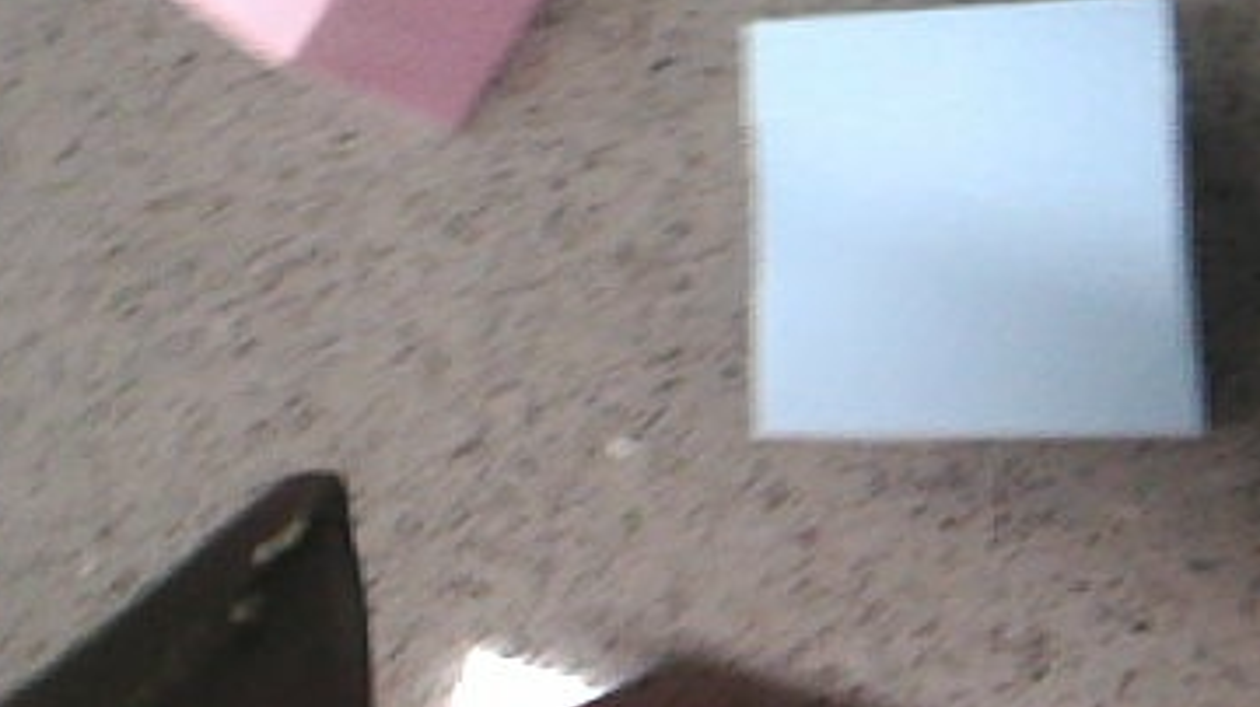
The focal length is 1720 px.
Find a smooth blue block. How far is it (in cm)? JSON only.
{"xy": [971, 169], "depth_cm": 23.3}
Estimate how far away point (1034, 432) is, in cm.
22.5
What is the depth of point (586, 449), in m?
0.302
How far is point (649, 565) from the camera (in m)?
0.295
